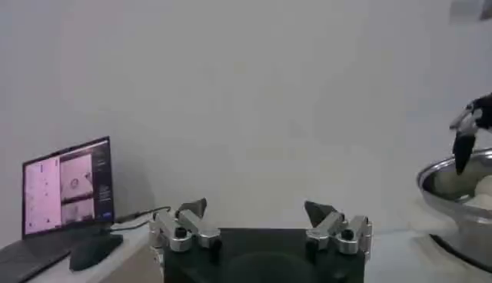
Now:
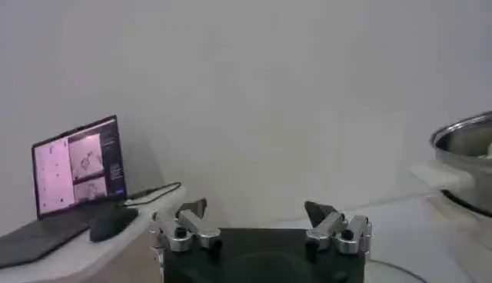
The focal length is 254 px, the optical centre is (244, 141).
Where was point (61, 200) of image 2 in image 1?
[48, 220]
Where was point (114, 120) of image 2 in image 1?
[107, 141]
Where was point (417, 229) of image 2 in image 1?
[408, 266]
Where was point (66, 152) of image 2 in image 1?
[57, 171]
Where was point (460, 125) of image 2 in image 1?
[446, 163]
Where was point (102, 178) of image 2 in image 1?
[91, 200]
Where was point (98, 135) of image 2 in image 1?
[89, 156]
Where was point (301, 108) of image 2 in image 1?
[294, 136]
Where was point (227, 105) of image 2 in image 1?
[220, 130]
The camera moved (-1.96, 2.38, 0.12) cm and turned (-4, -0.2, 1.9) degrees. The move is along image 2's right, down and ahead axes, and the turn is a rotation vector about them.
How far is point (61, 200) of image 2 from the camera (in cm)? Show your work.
Match in image 1: (48, 220)
Lens distortion: small
Without the rotation = (48, 220) rotated by (4, 0.2, -1.9) degrees = (56, 207)
Disparity in y = 207 - 200 = 7 px, too small to triangulate
Estimated depth ≈ 77.3 cm
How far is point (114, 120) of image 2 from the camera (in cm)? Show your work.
Match in image 1: (107, 141)
Lens distortion: small
Without the rotation = (107, 141) rotated by (4, 0.2, -1.9) degrees = (108, 128)
Disparity in y = 128 - 120 = 8 px, too small to triangulate
Estimated depth ≈ 73.1 cm
